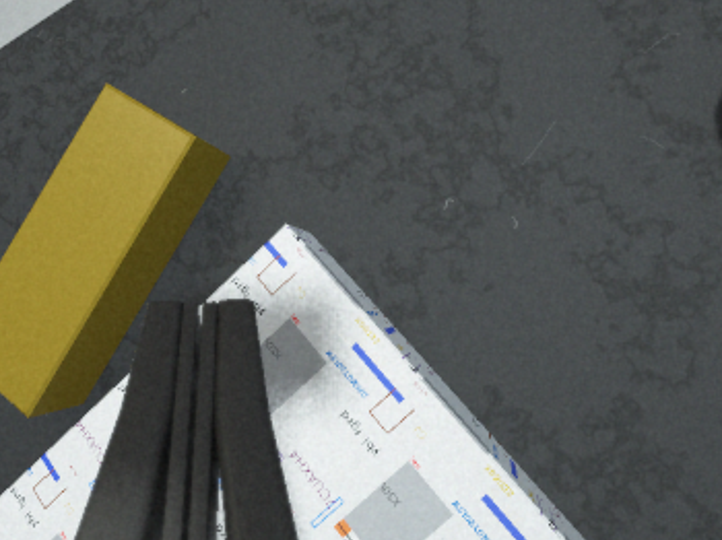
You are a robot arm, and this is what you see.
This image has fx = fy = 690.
Please give distance of the block located at (87,254) from the point at (159,89). 3.2 inches
Checking: how far is the point at (42,378) from the point at (469,149)? 6.6 inches
Between the point at (401,534) and the point at (555,431), how far is it? 2.5 inches
Find the depth of the point at (401,534). 8.4 inches
From this vantage point, how far off is the block located at (87,254)? 9.1 inches
